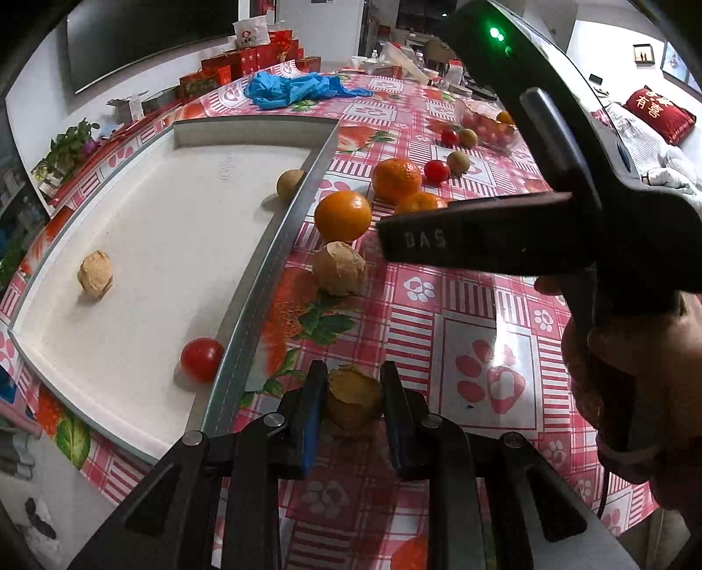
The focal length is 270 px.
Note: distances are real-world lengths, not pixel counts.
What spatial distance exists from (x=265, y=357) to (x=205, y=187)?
0.539ft

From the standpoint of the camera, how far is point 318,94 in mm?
348

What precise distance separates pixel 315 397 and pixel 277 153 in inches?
9.18

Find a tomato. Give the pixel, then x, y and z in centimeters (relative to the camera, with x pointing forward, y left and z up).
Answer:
(202, 358), at (10.4, 6.6, -2.6)

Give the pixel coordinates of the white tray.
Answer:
[276, 226]

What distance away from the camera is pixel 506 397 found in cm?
12.6

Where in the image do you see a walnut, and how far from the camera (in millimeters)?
[353,401], 98 millimeters

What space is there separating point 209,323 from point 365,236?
114 mm

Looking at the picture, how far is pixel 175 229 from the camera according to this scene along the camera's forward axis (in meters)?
0.17

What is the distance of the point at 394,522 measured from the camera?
0.291ft

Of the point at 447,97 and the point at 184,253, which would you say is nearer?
the point at 184,253

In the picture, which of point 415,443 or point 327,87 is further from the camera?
point 327,87

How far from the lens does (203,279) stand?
14.6 cm

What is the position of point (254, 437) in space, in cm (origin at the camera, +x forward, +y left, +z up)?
(6.7, 2.8, -4.0)

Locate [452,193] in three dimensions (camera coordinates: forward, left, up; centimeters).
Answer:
(22.5, -9.1, 9.8)

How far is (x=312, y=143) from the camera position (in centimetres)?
23.8

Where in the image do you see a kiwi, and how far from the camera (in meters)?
(290, 184), 0.171 meters

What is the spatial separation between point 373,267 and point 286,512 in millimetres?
143

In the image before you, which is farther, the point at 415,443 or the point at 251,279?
the point at 251,279

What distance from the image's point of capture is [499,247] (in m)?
0.06

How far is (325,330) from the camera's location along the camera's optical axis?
0.463ft
